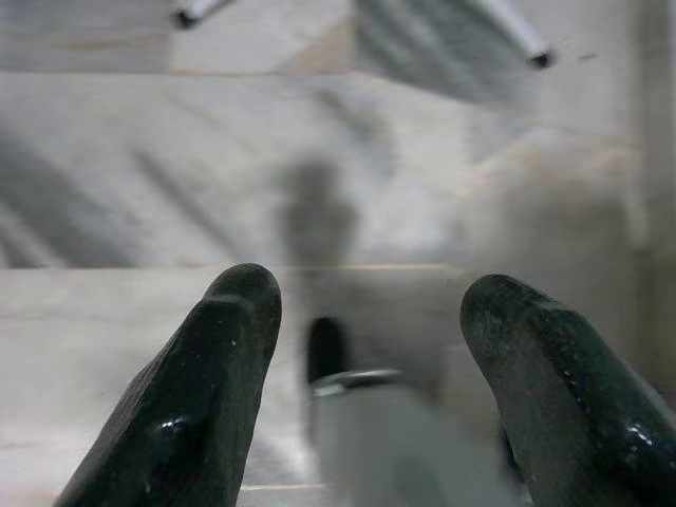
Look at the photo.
Query: Estimate the real-world distance between the spot at column 538, row 468 and the spot at column 346, row 210.
Result: ~618 mm
Query: Distance of the spot at column 622, row 281 from the lens?
Result: ~769 mm
Query: I'd like the distance from the camera to the spot at column 542, row 15.
Result: ~787 mm
Query: Quick one: the spot at column 527, row 49 or the spot at column 538, row 468, which is farther out from the camera?
Result: The spot at column 527, row 49
Query: please estimate depth for the spot at column 98, row 90
Result: ~749 mm
Query: Say the depth of the spot at column 346, row 210.
Result: ~677 mm
Query: Find the real distance, not the image one, between the spot at column 248, row 223 and the spot at column 527, row 49.
Result: ~555 mm
Query: How far off is the spot at column 248, row 223 from whoever took this picture?
Result: ~664 mm
